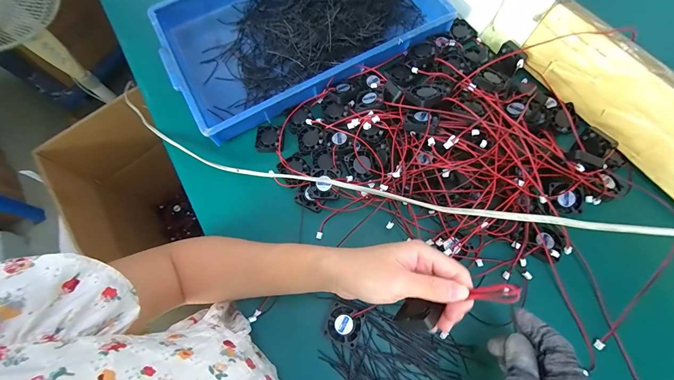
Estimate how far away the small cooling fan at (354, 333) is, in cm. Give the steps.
Endpoints: (348, 305), (335, 344)
Real span ≈ 4.7 cm
Span in pixels = sqrt((348 - 335)^2 + (344 - 305)^2) = 41 px
Focal length ≈ 310 px
Depth = focal length * real span / span in pixels = 310 * 4.7 / 41 = 35.5 cm
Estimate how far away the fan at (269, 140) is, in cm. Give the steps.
Endpoints: (267, 125), (267, 152)
Real span ≈ 4.1 cm
Span in pixels = 152 - 125 = 27 px
Depth = focal length * real span / span in pixels = 310 * 4.1 / 27 = 47.1 cm
